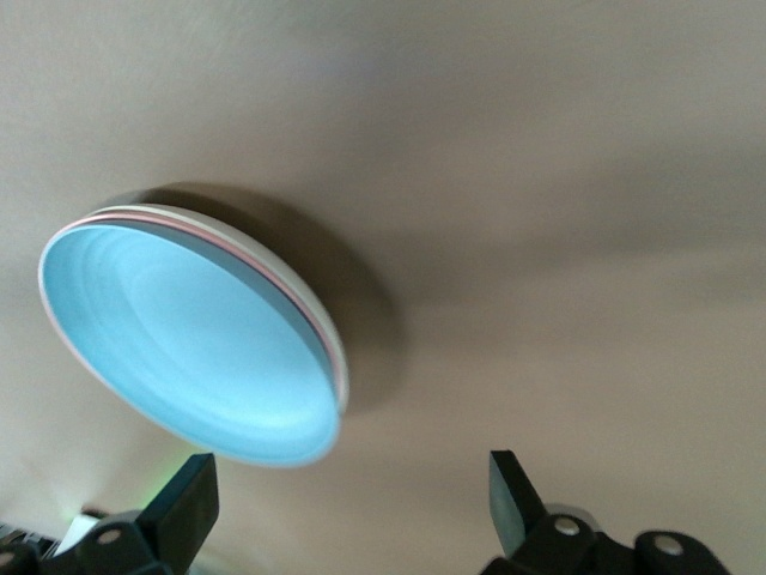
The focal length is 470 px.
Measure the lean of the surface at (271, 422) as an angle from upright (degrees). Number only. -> 64
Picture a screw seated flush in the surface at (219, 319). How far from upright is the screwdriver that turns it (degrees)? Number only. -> 3
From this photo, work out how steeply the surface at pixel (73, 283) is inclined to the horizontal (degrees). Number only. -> 50
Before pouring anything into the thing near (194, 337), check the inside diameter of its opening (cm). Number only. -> 19.4
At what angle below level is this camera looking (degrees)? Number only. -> 48
